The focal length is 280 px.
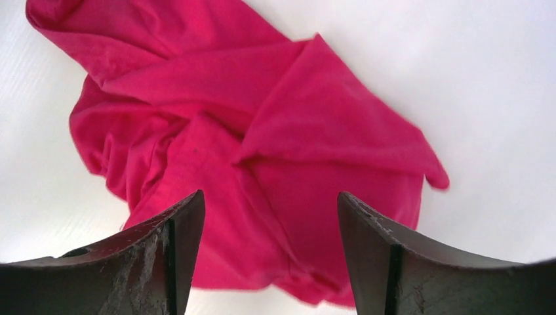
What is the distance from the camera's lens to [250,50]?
222 mm

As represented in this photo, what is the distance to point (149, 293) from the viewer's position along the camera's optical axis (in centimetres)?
8.2

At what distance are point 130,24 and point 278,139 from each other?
15.5 cm

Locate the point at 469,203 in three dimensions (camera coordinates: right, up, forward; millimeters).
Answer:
(156, -36, 229)

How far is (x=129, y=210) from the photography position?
0.234 meters

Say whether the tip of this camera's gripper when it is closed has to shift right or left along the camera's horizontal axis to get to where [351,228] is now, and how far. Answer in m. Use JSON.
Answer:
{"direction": "right", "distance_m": 0.036}

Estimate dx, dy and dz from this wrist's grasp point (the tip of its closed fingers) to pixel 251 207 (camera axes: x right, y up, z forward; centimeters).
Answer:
(-1.4, -1.2, 4.6)

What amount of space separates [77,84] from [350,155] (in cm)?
24.8

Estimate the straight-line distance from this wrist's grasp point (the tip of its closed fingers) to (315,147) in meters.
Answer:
0.054

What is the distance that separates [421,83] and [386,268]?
189mm

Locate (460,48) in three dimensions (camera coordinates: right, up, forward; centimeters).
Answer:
(14.4, 8.7, 22.2)

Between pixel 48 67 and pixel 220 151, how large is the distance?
0.189m

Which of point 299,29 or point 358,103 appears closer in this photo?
point 358,103

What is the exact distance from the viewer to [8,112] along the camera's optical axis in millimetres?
263

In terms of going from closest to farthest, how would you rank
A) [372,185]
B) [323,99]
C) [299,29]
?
[372,185], [323,99], [299,29]

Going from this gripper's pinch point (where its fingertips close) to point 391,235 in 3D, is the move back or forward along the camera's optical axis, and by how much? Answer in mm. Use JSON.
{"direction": "back", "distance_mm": 59}

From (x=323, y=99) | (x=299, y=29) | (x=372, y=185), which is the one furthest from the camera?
(x=299, y=29)

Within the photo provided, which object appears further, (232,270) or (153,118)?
(153,118)

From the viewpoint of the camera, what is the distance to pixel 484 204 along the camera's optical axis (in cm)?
22.8

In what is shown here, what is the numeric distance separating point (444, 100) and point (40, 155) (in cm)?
36.1

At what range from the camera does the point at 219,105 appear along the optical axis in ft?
0.692

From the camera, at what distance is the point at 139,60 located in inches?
8.93

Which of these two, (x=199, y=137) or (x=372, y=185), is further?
(x=199, y=137)

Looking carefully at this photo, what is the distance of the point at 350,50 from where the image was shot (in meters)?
0.230

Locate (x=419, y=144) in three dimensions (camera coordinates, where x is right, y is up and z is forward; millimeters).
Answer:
(97, 10, 195)

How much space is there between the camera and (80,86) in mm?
254

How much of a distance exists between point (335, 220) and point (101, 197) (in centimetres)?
21.5
